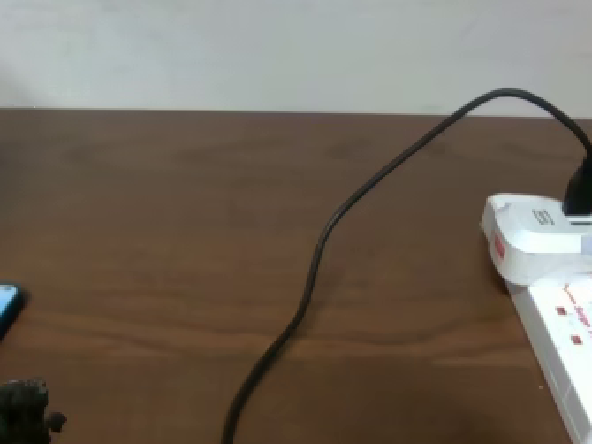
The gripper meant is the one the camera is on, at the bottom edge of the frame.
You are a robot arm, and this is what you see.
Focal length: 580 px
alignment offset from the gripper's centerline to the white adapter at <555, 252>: right: 14 cm; down: 8 cm
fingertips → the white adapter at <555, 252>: 27 cm
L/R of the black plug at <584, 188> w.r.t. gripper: right
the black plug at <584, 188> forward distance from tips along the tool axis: 24 cm
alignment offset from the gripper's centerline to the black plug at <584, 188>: right: 16 cm; down: 5 cm
